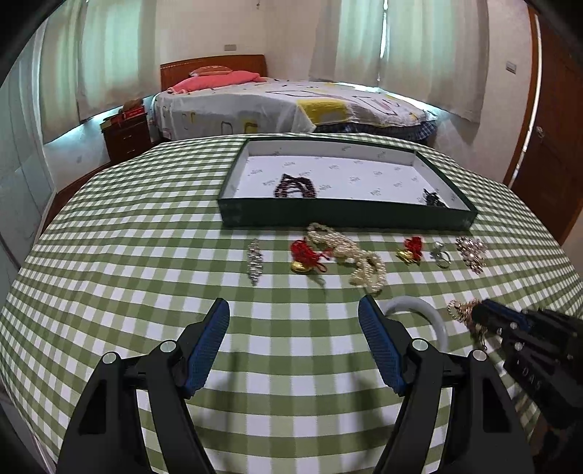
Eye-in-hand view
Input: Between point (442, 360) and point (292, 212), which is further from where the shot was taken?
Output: point (292, 212)
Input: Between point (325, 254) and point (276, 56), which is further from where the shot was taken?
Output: point (276, 56)
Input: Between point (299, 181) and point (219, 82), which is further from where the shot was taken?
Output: point (219, 82)
